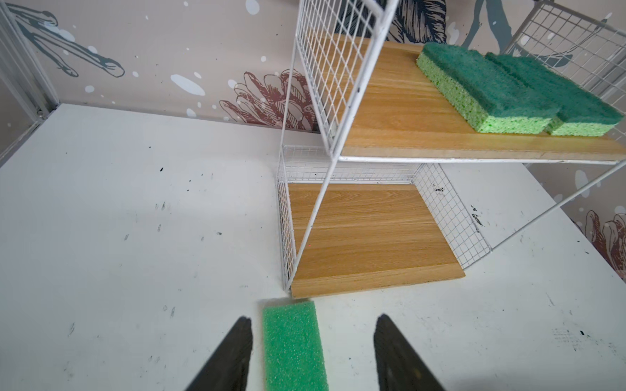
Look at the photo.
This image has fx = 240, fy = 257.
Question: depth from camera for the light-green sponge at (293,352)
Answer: 278 millimetres

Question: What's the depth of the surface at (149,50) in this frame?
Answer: 440 millimetres

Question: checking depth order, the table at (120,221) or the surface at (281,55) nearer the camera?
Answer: the table at (120,221)

